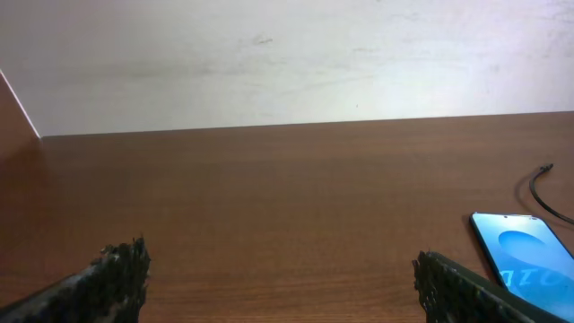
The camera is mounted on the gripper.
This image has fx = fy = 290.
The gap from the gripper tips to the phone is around 31.6 centimetres.
